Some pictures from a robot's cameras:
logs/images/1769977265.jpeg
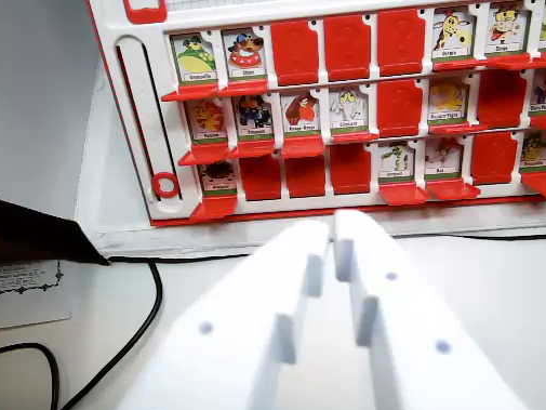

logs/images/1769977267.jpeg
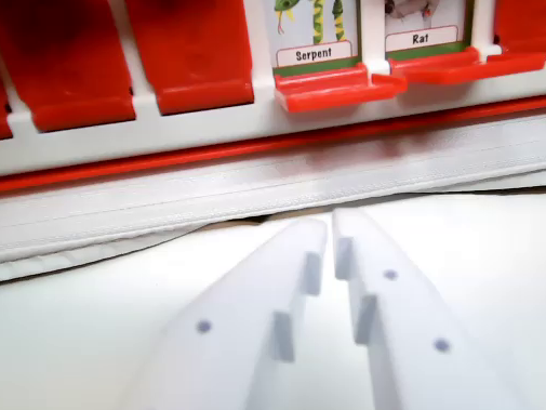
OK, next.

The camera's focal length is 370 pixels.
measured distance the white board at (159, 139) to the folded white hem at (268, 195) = 4 centimeters
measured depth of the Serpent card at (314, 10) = 10 centimeters
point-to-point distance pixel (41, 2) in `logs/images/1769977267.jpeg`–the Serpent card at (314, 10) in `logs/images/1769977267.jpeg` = 7 centimeters
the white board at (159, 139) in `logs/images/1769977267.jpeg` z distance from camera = 11 centimeters
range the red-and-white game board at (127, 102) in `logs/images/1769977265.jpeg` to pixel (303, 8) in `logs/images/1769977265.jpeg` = 13 centimeters
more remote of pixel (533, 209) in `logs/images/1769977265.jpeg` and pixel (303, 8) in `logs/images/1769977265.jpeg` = pixel (533, 209) in `logs/images/1769977265.jpeg`
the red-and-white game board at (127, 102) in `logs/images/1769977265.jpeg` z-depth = 25 centimeters
